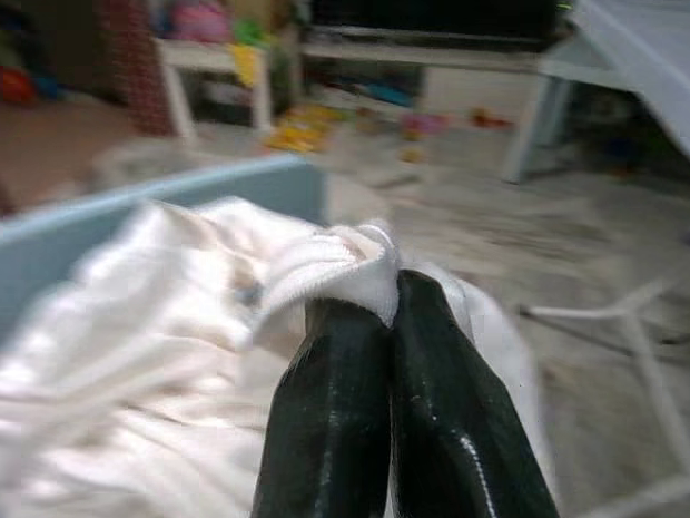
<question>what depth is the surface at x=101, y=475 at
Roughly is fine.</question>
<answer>0.18 meters from the camera.</answer>
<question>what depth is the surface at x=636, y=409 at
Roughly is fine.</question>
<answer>0.92 meters from the camera.</answer>
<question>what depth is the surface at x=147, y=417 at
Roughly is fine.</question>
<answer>0.19 meters from the camera.</answer>
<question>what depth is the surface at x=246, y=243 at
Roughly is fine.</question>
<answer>0.29 meters from the camera.</answer>
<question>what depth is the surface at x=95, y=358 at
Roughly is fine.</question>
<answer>0.23 meters from the camera.</answer>
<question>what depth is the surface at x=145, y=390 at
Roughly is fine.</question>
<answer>0.21 meters from the camera.</answer>
